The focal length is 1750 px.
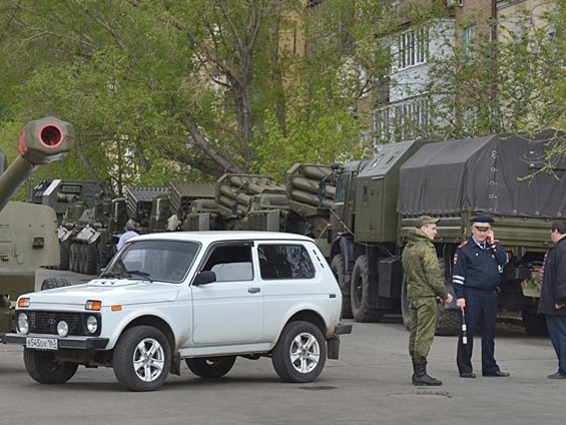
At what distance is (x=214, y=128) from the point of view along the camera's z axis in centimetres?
4893

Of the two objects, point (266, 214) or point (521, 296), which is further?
point (266, 214)

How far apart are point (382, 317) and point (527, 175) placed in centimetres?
568

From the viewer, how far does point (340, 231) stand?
30.4 m

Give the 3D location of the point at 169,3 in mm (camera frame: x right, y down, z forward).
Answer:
(-2972, -5492, 46171)

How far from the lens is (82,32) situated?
51.2 metres

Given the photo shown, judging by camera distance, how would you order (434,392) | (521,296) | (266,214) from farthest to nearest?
1. (266,214)
2. (521,296)
3. (434,392)

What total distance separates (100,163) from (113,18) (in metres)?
6.69

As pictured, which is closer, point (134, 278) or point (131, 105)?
point (134, 278)

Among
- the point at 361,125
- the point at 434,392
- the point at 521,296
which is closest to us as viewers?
the point at 434,392

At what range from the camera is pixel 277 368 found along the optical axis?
16874 mm

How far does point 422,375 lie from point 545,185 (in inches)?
337

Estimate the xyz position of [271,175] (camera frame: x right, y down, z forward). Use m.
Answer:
(-0.28, -0.93, 44.39)

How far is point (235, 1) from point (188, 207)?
5943mm

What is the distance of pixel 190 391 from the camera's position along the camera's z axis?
52.9 feet

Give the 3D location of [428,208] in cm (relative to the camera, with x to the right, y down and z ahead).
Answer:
(217, -5, 2603)

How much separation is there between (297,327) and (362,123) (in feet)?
90.6

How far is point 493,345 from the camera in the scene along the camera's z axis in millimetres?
17443

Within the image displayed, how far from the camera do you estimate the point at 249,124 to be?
1916 inches

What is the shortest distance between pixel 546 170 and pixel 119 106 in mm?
23460

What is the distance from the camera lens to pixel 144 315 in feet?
52.1

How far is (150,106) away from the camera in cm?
4667
